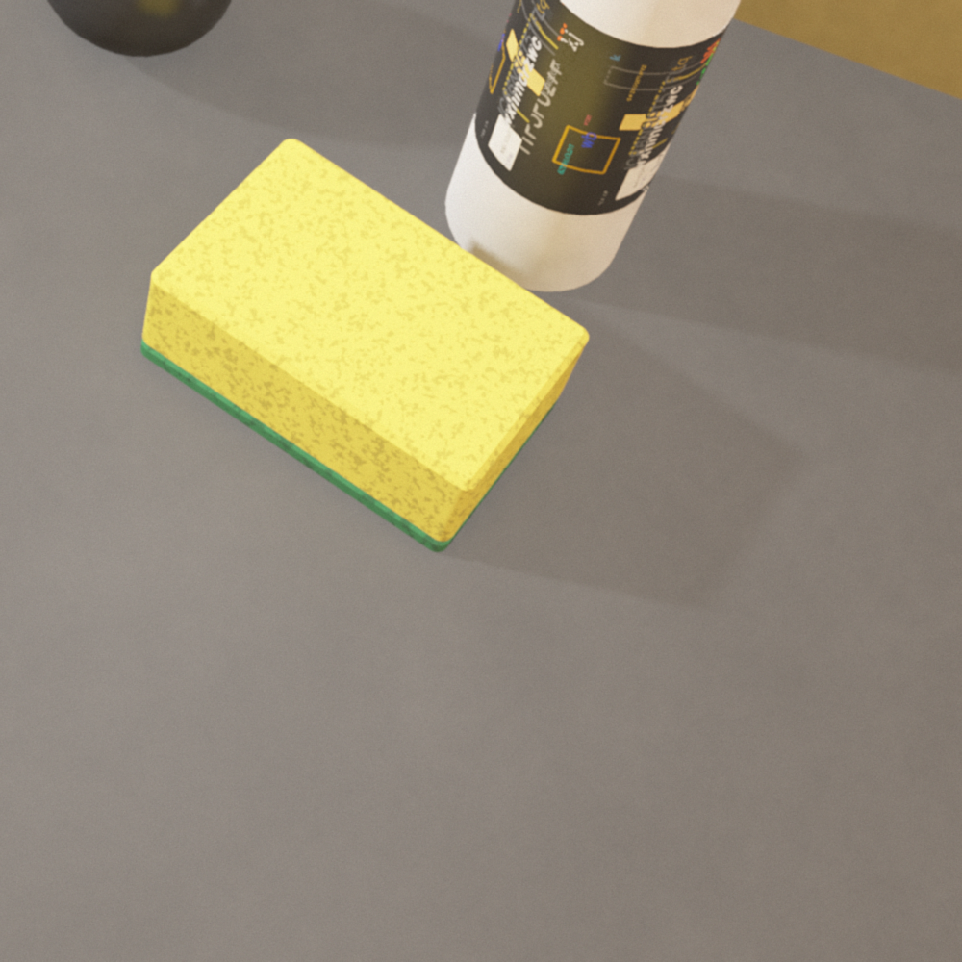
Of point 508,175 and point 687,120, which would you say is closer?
point 508,175

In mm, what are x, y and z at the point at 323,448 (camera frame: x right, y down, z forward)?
(-46, -9, 541)

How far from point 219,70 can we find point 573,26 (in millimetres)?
157

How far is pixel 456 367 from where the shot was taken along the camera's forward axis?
21.10 inches

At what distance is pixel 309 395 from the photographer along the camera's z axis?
1.725 ft

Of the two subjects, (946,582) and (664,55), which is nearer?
(664,55)

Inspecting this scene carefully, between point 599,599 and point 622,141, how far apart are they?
0.445 ft

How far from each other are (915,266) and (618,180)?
0.474ft

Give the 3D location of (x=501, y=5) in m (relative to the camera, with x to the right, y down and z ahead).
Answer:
(0.007, -0.172, 0.672)

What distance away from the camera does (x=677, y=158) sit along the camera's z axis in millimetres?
655

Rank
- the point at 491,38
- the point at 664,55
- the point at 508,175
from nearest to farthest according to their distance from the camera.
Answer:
1. the point at 664,55
2. the point at 508,175
3. the point at 491,38

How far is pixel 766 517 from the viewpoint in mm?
585

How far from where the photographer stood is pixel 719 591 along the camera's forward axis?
22.31 inches

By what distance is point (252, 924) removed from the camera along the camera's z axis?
480mm

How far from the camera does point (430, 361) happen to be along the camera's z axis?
53.5 centimetres

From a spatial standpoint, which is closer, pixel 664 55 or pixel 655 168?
pixel 664 55

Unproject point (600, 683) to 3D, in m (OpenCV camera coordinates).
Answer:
(0.035, 0.059, 0.541)

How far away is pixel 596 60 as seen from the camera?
521 millimetres

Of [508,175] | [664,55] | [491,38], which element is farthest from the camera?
[491,38]

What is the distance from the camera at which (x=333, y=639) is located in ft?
1.729

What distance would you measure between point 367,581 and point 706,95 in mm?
245

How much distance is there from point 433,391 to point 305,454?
0.047m

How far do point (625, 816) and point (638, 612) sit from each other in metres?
0.065
